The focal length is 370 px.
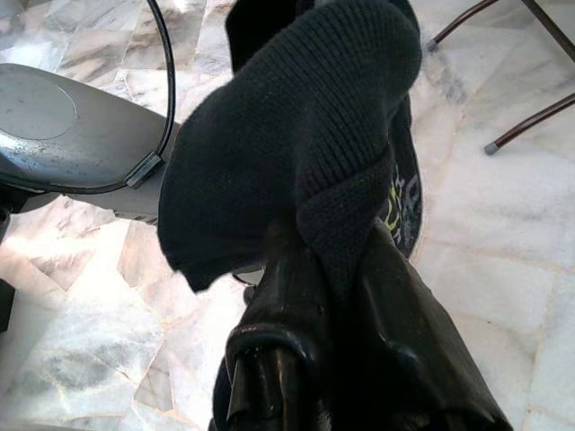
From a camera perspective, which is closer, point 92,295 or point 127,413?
point 127,413

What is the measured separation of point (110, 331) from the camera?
928mm

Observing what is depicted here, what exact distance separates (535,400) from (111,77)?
160.7 cm

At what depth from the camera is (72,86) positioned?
0.805 feet

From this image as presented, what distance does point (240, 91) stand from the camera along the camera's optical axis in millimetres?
83

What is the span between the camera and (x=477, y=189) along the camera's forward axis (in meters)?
0.85

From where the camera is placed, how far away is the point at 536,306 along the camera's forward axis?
2.344ft

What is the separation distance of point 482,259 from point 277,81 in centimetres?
83.0

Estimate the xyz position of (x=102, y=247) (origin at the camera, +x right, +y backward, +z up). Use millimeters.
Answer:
(-542, -1056, -95)

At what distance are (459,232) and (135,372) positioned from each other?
2.717 feet

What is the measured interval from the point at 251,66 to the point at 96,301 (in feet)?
3.51

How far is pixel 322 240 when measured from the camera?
66mm

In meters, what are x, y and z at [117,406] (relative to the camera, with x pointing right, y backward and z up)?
(-0.396, -0.839, -0.445)

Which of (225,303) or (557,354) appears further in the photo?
(225,303)

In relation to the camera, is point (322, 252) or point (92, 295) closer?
point (322, 252)

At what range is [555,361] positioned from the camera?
0.67 metres

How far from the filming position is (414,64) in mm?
75
